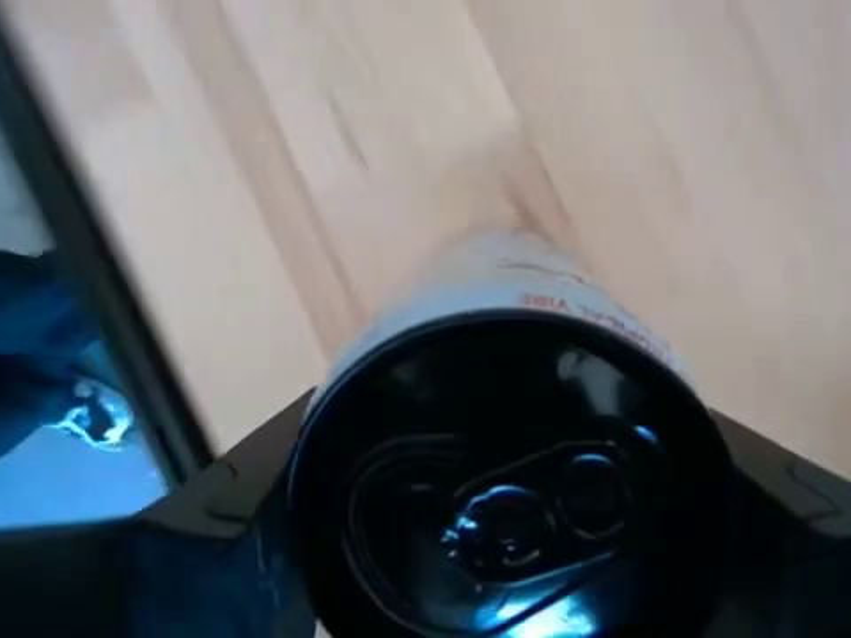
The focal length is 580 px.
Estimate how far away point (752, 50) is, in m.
0.223
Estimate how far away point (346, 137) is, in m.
0.246
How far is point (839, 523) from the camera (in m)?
0.062
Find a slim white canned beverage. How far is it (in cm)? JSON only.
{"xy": [513, 466], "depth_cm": 6.9}
